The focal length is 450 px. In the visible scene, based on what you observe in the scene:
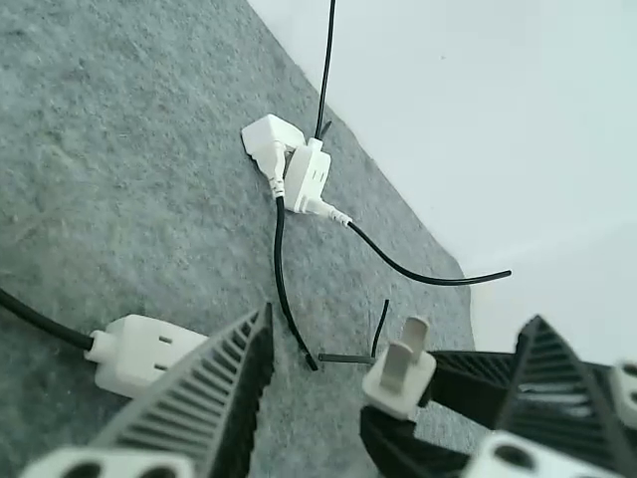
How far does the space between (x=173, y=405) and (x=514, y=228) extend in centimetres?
75.7

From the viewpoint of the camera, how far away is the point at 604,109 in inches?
22.38

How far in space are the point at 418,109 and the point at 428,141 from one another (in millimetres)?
56

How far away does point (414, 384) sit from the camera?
0.444 ft

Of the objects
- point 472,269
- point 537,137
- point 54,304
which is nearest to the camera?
point 54,304

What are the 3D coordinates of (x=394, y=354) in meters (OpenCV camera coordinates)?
(0.023, 0.034, 0.133)

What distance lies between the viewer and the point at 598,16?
464mm

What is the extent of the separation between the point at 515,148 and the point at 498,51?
0.164m

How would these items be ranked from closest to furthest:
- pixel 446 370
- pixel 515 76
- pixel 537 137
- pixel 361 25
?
pixel 446 370
pixel 361 25
pixel 515 76
pixel 537 137

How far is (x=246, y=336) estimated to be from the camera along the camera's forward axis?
110 millimetres

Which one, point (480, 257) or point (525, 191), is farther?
point (480, 257)

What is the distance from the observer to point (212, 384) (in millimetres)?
94

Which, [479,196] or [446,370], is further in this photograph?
[479,196]

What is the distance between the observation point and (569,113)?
22.53 inches

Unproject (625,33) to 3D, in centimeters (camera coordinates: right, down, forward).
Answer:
(33.4, -22.3, 48.1)

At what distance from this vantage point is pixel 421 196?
68.1cm

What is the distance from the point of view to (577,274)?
0.748 m

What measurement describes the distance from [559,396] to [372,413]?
0.060m

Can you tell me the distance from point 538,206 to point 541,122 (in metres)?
0.167

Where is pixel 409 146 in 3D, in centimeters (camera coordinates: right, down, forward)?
(12.6, -12.6, 60.4)

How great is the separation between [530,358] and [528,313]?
74.9 centimetres

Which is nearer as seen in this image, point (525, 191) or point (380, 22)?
point (380, 22)

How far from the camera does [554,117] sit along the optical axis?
1.896 ft
